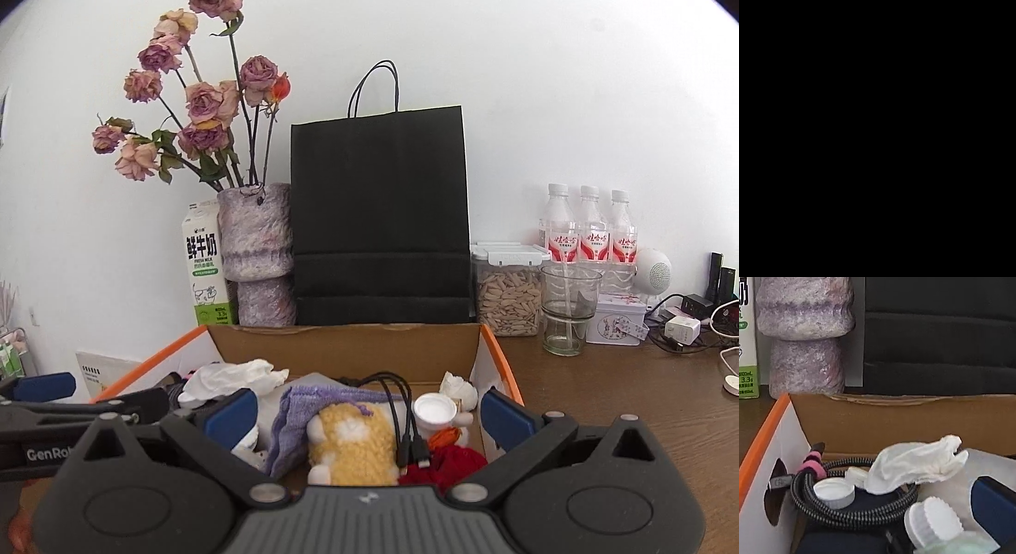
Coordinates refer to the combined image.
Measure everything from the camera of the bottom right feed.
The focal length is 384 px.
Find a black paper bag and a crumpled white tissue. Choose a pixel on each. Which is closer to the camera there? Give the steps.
Black paper bag: at (961, 278), depth ~ 45.4 cm
Crumpled white tissue: at (917, 463), depth ~ 24.1 cm
Compare the depths: 24.1 < 45.4
Closer: crumpled white tissue
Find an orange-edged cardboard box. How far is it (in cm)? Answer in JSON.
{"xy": [935, 414], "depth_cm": 35.7}
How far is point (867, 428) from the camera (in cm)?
36.4
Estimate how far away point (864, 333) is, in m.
0.531
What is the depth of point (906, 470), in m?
0.239
